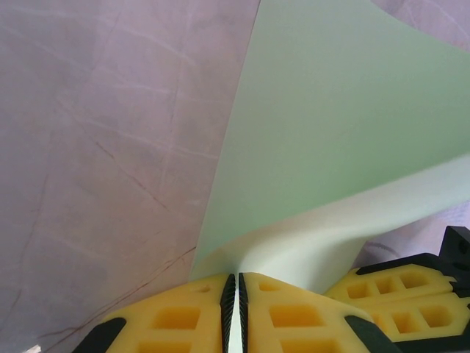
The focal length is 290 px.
**Question:** Where do I need to move, side to side and up and down, to be pointing at the paper sheet at 351,104? Measure in centimeters. Number only. Count right and up as positive.
**Answer:** 3.7, 5.3

**Question:** Estimate the distance from the camera to the paper sheet at 351,104. Measure in centimeters. Number only.
**Answer:** 9.0

